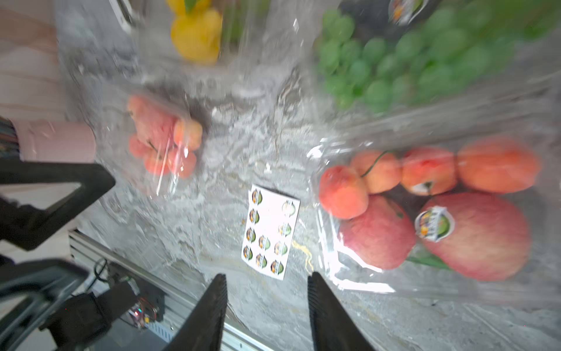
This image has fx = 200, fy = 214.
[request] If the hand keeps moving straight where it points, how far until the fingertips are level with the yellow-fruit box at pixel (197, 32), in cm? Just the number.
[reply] 21.7
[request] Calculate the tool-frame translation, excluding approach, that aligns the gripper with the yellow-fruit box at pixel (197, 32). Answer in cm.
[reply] 8.7 left; 12.3 up
